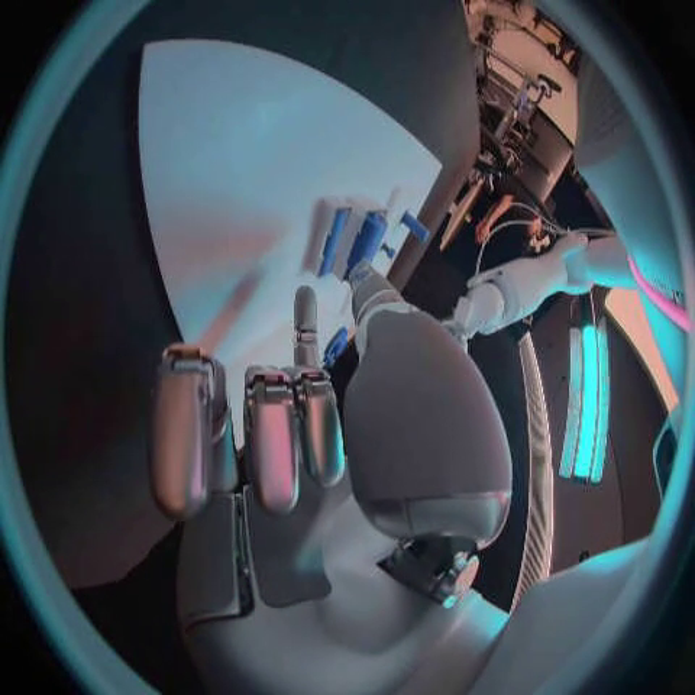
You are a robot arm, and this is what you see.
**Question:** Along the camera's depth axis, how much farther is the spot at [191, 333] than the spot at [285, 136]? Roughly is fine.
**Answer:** 0.03m

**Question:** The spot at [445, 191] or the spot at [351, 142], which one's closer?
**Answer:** the spot at [351, 142]

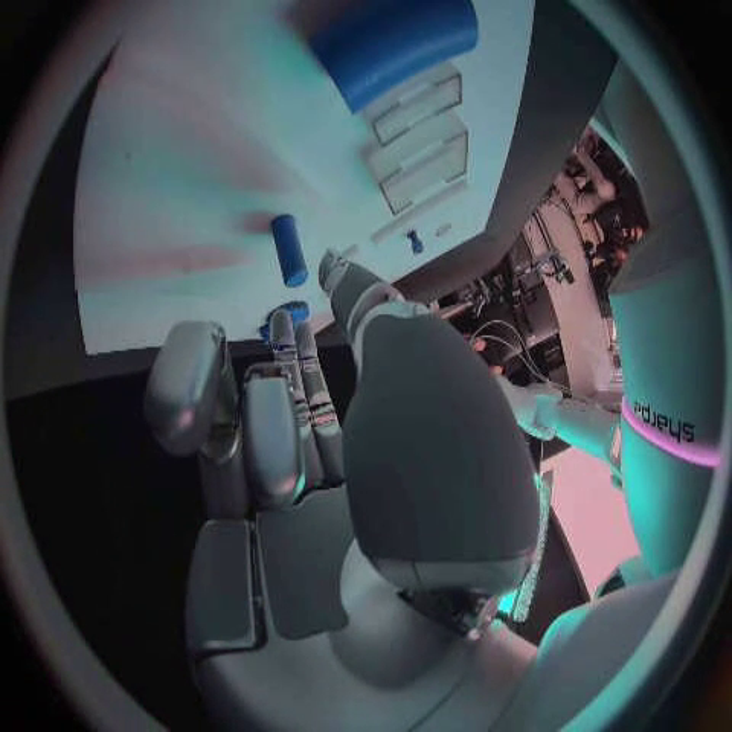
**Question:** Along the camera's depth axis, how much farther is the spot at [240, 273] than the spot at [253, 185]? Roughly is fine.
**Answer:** 0.06m

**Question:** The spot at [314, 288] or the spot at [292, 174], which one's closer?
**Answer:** the spot at [292, 174]

